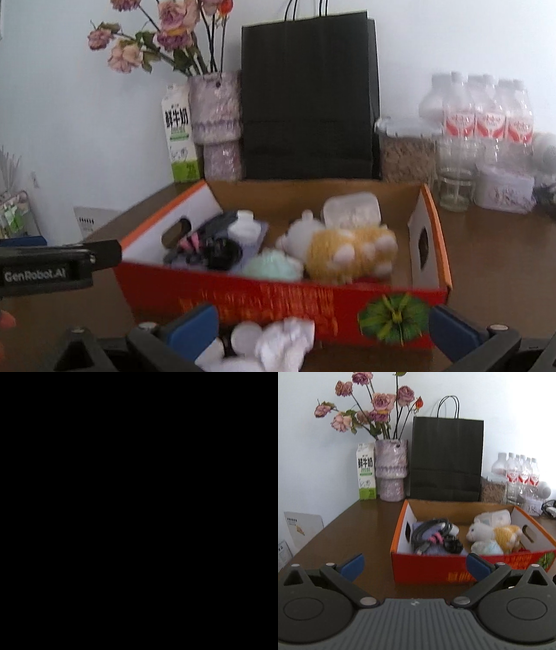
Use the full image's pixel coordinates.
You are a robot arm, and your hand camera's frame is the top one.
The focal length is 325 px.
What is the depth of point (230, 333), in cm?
28.2
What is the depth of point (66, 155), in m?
0.97
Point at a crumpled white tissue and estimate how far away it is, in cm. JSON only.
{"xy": [276, 351], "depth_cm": 24.3}
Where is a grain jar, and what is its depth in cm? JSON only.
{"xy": [406, 155], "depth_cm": 54.4}
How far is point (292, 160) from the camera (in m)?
0.61
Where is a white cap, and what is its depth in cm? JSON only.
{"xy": [246, 336], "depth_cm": 26.6}
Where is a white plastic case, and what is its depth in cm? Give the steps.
Pixel: (352, 209)
Edge pixels: (322, 213), (379, 206)
Size in pixels = sqrt((379 - 322)^2 + (213 - 206)^2) = 57 px
Real size: about 6.6 cm
Depth = focal length * real size / size in pixels = 325 * 6.6 / 57 = 37.6 cm
